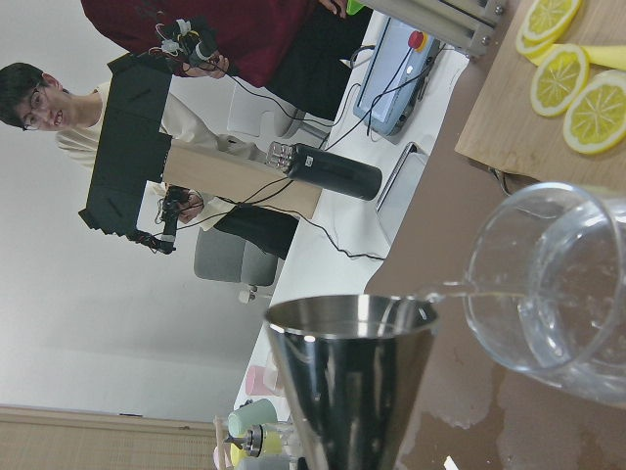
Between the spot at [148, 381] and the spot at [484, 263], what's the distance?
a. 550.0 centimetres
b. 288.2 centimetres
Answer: b
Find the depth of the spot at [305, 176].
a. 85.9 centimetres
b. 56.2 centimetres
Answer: a
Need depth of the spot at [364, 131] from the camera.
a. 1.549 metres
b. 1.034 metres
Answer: b
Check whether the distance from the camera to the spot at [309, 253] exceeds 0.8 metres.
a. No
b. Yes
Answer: b
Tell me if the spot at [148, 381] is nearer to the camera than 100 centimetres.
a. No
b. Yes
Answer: a
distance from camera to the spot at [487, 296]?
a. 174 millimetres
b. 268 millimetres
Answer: a
